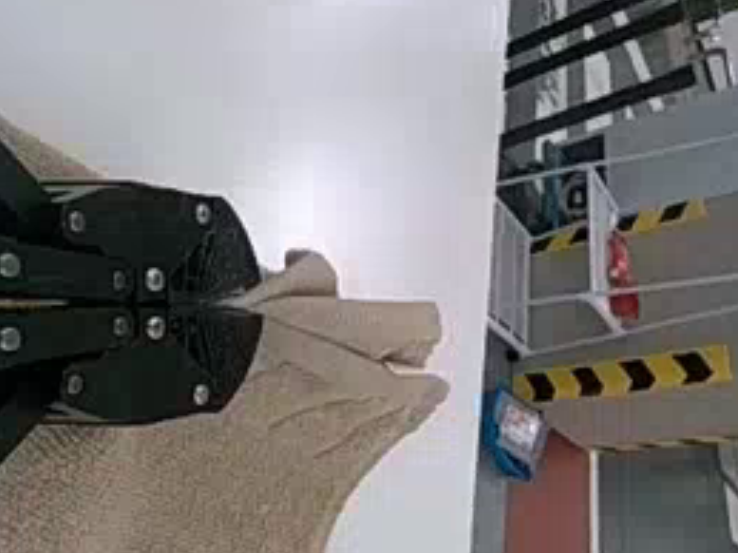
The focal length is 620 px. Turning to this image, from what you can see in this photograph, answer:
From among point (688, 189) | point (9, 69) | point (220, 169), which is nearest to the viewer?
point (9, 69)

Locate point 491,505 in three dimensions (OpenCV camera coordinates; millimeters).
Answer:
(462, 866, 2259)

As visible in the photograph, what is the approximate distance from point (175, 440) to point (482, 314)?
1.114ft

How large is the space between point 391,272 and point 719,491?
6.178 metres

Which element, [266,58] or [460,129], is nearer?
[266,58]

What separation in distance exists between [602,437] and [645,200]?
104.7 centimetres

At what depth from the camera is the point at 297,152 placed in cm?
42.7

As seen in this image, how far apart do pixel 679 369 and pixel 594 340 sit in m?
0.317

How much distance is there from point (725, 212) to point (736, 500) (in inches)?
207.79

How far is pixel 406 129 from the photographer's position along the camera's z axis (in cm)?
53.6

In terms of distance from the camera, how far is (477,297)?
0.563m

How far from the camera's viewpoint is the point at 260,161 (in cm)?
40.0

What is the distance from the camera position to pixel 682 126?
2.432 metres

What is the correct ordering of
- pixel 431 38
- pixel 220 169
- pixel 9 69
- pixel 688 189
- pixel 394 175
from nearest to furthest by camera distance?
pixel 9 69, pixel 220 169, pixel 394 175, pixel 431 38, pixel 688 189

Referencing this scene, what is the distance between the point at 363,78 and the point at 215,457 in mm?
324

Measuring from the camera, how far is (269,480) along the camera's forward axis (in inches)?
12.64

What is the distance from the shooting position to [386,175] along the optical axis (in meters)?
0.499

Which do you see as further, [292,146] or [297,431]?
[292,146]

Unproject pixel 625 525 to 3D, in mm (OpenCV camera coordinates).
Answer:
(1406, 1377, 3175)

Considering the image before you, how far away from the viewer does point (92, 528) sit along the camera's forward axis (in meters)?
0.254

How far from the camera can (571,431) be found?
2587mm

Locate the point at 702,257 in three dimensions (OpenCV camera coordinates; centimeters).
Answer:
(120.6, -7.0, 208.4)

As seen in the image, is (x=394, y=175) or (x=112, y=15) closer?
(x=112, y=15)
